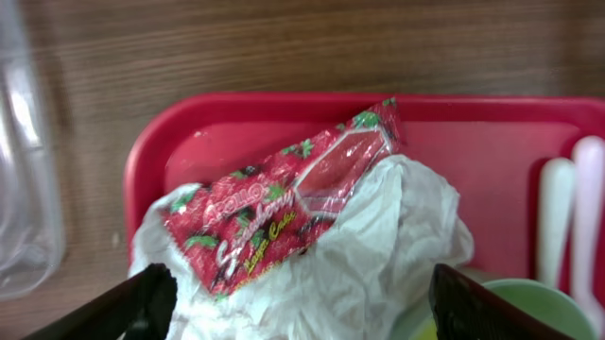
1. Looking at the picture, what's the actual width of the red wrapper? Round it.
roughly 5 cm
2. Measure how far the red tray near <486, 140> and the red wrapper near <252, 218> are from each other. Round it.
Estimated: 15 cm.
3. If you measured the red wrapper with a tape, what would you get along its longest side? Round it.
Roughly 13 cm at its longest.
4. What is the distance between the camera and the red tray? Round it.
That's 19 cm.
